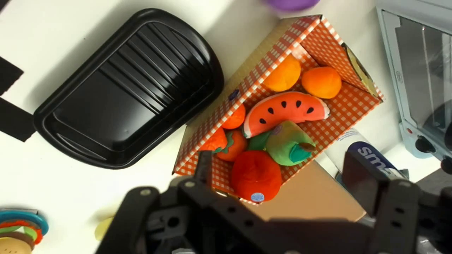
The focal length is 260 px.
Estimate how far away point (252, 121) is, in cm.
39.5
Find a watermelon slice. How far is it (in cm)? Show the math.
Position in the image: (295, 107)
Edge pixels: (244, 120), (322, 101)
Size in the image = √((322 − 244)² + (120 − 101)²) = 80 px
Real size ≈ 12.2 cm
Depth = focal length × real size ÷ size in the image = 260 × 12.2 ÷ 80 = 39.6 cm
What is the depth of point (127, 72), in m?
0.352
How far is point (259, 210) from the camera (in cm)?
53.3
